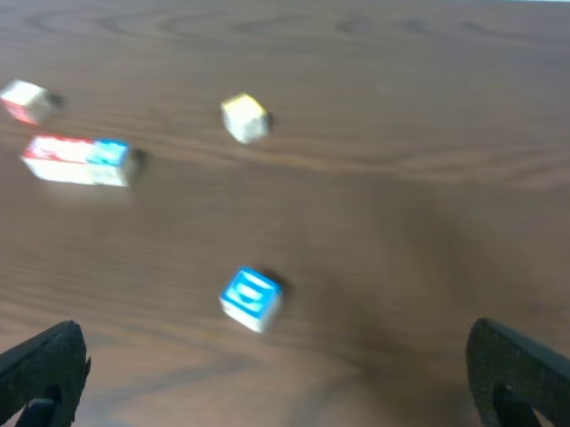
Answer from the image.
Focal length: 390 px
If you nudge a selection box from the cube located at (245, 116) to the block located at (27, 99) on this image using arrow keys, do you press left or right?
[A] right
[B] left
B
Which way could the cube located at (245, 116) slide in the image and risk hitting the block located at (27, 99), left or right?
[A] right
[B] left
B
